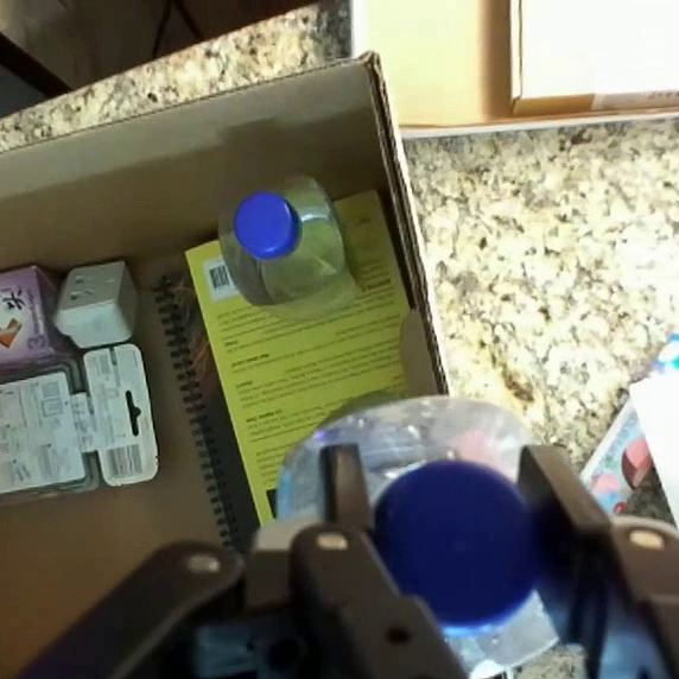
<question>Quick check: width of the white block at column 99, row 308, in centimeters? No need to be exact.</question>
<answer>My estimate is 6cm.</answer>
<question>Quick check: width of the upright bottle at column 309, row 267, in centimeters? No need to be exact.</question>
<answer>My estimate is 6cm.</answer>
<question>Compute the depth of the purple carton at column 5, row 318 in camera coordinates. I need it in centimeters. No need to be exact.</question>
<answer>Roughly 60cm.</answer>
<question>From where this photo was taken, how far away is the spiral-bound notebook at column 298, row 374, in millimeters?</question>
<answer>The spiral-bound notebook at column 298, row 374 sits about 591mm away.</answer>
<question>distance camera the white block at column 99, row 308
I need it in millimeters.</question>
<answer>593mm.</answer>
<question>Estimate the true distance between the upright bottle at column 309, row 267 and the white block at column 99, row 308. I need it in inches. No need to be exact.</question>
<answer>approx 8in</answer>
